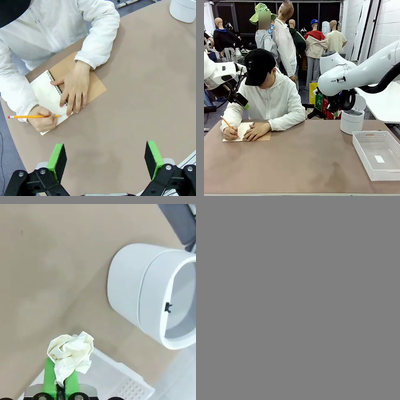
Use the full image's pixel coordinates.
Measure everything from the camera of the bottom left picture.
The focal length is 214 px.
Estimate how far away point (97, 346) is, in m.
0.40
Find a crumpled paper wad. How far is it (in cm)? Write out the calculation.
Location: (71, 350)
Endpoints: (54, 363), (92, 351)
Apparent span = √((92 − 54)² + (363 − 351)²) = 40 px
Actual span ≈ 2.4 cm
Distance from the camera = focal length × actual span / apparent span = 214 × 2.4 / 40 = 12.8 cm
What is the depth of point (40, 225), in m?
0.28
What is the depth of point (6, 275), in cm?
29.5
